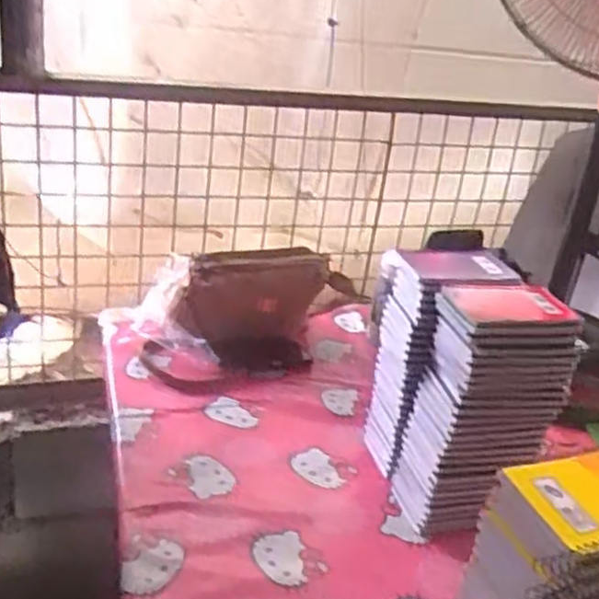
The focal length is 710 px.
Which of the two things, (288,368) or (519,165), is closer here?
(288,368)

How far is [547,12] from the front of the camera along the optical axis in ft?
3.142

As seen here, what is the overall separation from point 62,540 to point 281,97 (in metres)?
0.884

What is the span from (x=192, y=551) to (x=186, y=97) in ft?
2.255

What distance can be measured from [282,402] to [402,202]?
1.622 ft

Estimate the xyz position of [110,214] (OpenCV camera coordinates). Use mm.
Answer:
(-311, -140, 1173)

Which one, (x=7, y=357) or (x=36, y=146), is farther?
(x=7, y=357)

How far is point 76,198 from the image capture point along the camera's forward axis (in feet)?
3.747

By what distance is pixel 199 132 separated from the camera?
1153 mm

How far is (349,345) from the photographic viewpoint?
1238mm

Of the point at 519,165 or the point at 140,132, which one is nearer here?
the point at 140,132

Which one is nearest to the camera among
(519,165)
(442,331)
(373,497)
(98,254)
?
(442,331)

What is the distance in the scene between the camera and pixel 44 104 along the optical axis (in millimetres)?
1056

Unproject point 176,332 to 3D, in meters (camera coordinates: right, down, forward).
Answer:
(-0.197, 0.053, 1.140)

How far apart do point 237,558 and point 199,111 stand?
27.09 inches

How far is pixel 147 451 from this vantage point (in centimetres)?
91.5

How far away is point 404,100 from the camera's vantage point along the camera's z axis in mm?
1243

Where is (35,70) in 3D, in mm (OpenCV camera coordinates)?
(-376, -326, 1006)

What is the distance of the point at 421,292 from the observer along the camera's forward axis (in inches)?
32.41

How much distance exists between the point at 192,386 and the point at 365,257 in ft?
1.555

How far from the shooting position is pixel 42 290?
1.196 meters

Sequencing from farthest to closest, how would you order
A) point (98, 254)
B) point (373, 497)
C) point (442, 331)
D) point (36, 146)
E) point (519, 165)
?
point (519, 165) > point (98, 254) > point (36, 146) > point (373, 497) > point (442, 331)

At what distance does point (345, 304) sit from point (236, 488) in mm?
532
